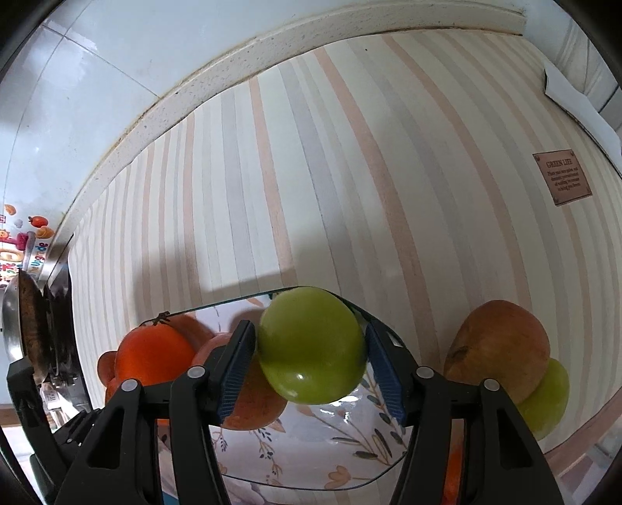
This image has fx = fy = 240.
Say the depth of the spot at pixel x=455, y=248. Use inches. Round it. ~5in
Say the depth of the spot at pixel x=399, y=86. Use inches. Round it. ~6in
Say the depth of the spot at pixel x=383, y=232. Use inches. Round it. ~6in
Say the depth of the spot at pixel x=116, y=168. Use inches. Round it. ~11in
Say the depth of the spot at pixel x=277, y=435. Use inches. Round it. ~6in
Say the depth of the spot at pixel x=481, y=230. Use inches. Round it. ~5in
